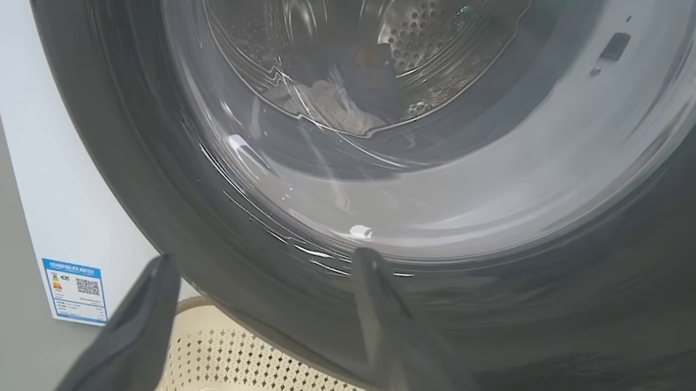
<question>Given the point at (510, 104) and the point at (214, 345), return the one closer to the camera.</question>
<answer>The point at (510, 104)</answer>
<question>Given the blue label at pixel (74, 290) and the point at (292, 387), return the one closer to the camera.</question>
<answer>The blue label at pixel (74, 290)</answer>
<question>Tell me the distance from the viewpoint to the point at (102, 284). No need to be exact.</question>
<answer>Approx. 454 millimeters</answer>
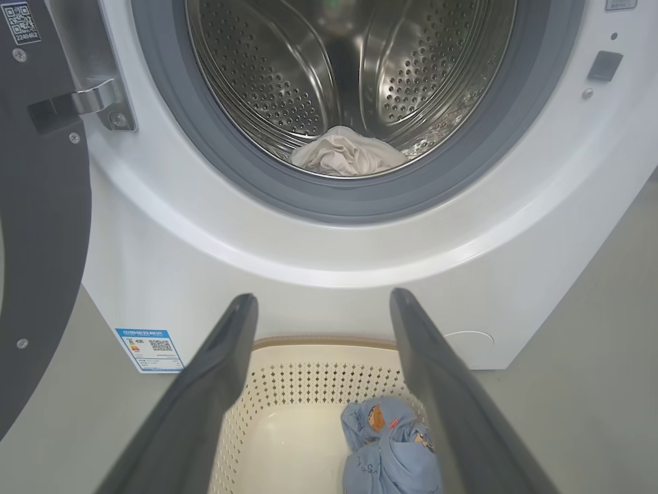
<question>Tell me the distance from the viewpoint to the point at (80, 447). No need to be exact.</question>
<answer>Approx. 436 millimeters</answer>
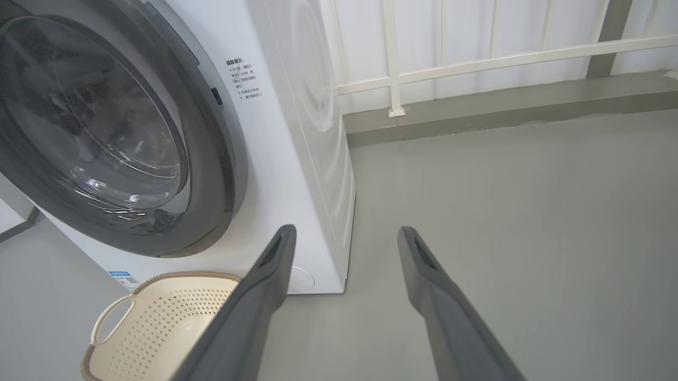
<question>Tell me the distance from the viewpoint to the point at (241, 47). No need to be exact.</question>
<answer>Approx. 284 millimeters</answer>
